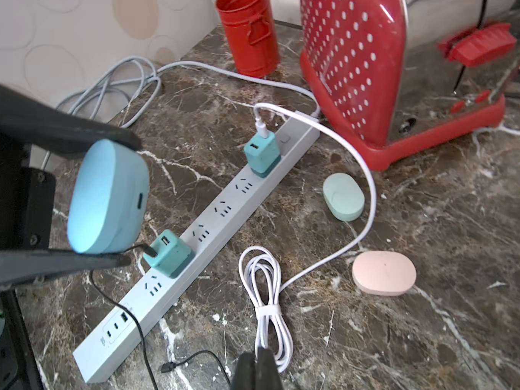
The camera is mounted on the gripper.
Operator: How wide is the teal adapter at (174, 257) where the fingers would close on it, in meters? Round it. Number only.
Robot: 0.05
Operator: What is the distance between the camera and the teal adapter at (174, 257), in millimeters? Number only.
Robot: 292
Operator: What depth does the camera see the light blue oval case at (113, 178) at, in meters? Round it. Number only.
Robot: 0.13
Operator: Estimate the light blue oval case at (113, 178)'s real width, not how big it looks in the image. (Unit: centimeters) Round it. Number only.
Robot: 4
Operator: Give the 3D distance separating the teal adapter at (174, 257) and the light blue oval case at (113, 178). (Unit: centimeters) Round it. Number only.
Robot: 18
